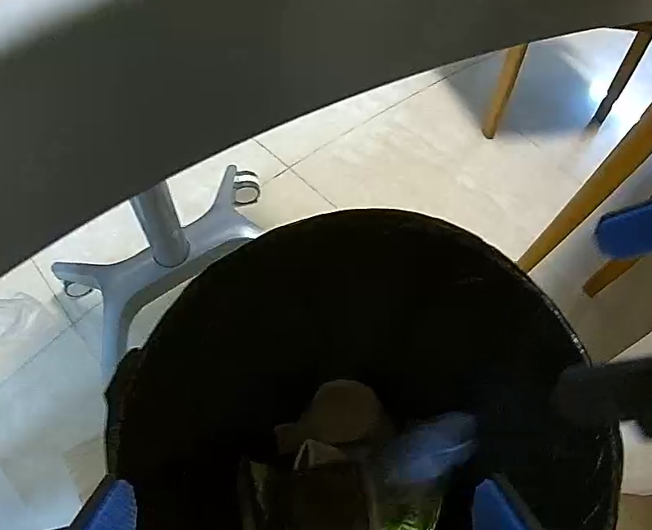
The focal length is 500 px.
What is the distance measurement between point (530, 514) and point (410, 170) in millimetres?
1133

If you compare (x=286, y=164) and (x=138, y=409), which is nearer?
(x=138, y=409)

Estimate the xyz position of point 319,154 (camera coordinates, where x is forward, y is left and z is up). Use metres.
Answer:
(1.179, 0.013, 0.265)

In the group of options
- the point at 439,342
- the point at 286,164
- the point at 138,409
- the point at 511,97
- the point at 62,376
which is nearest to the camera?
the point at 138,409

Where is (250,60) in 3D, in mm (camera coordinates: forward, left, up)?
(71, 11, 31)

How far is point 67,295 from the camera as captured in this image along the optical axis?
94.9 cm

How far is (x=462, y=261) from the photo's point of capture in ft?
0.821

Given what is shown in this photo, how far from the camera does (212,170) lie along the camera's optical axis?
1.132 meters

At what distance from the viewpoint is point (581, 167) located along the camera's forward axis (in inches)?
49.21

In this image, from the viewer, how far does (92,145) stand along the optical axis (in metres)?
0.064

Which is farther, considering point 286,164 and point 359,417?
point 286,164

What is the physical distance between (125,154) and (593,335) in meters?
1.118

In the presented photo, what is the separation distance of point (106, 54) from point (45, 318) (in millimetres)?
1036

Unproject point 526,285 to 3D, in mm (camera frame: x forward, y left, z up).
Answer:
(236, -100, -7)

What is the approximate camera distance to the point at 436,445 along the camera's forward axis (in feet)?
1.049

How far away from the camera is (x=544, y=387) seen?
0.790ft

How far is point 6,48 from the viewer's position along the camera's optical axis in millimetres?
45

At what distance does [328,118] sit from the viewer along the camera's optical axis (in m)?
1.252

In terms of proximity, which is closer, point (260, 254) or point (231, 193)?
point (260, 254)

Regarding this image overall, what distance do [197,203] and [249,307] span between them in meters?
0.874

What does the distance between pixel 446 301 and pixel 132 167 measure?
22.6 cm

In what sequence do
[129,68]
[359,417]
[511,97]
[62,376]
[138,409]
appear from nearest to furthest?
[129,68]
[138,409]
[359,417]
[62,376]
[511,97]

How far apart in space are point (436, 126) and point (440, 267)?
1099mm
